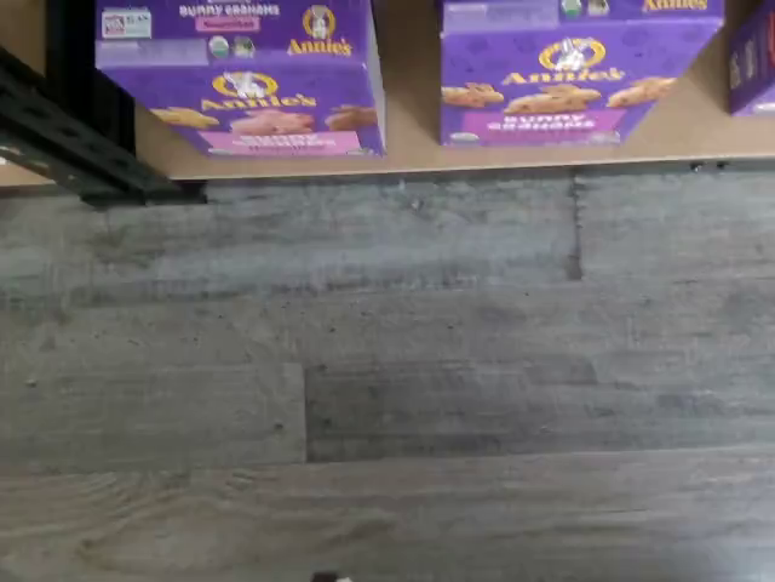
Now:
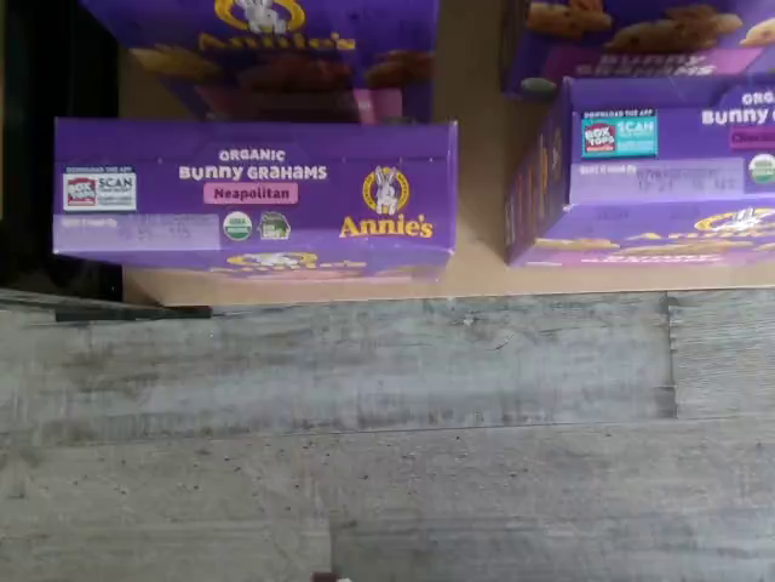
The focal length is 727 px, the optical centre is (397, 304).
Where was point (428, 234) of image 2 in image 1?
[348, 53]
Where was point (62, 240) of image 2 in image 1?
[101, 58]
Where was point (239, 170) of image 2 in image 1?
[219, 8]
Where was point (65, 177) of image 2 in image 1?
[103, 15]
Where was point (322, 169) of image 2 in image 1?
[276, 7]
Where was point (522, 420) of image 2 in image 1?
[458, 283]
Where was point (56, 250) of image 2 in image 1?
[97, 65]
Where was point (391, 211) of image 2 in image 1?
[323, 36]
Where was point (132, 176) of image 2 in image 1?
[148, 14]
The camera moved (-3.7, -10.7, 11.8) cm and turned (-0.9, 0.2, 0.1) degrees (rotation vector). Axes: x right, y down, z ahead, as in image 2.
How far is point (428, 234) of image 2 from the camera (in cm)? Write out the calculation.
Match in image 1: (348, 53)
Lens distortion: small
With the camera's turn undone = (348, 53) rotated by (0.9, -0.2, -0.1) degrees = (345, 40)
Disparity in y = 40 - 234 = -194 px
Pixels from centre = 40 - 304 = -264 px
Depth = (focal length · move down - pixels from centre · move ahead) / disparity = (727 · (-10.7) - (-264) · 11.8) / (-194) = (-7778.9 - (-3115.2)) / (-194) = -4663.7 / (-194) = 24.0 cm
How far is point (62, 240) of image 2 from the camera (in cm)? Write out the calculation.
Match in image 1: (101, 58)
Lens distortion: small
With the camera's turn undone = (101, 58) rotated by (0.9, -0.2, -0.1) degrees = (96, 45)
Disparity in y = 45 - 240 = -195 px
Pixels from centre = 45 - 304 = -259 px
Depth = (focal length · move down - pixels from centre · move ahead) / disparity = (727 · (-10.7) - (-259) · 11.8) / (-195) = (-7778.9 - (-3056.2)) / (-195) = -4722.7 / (-195) = 24.2 cm
